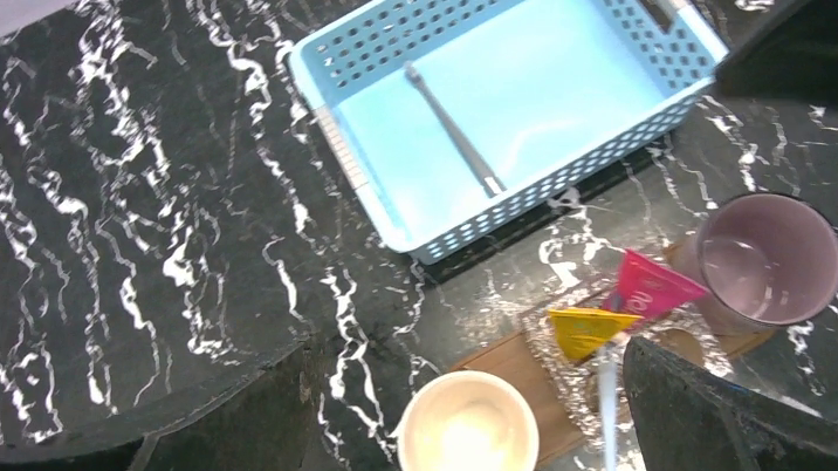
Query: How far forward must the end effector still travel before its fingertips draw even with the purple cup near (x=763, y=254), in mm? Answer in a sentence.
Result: In the gripper's forward direction, the gap from the tips to the purple cup near (x=763, y=254) measures 184 mm.
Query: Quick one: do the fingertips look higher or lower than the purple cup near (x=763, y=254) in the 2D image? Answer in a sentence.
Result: In the 2D image, the fingertips appear lower than the purple cup near (x=763, y=254).
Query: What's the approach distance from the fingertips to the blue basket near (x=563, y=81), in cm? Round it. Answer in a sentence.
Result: Ignoring sideways offset, the blue basket near (x=563, y=81) is ahead of the fingertips along the approach axis by 37 cm.
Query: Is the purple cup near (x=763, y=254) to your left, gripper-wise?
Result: no
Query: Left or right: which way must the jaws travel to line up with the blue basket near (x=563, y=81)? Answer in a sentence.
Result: From the hand's current position, the blue basket near (x=563, y=81) is to the right.
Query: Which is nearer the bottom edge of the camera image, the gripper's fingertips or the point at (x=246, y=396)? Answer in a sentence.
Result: The point at (x=246, y=396) is closer to the bottom edge than the gripper's fingertips.
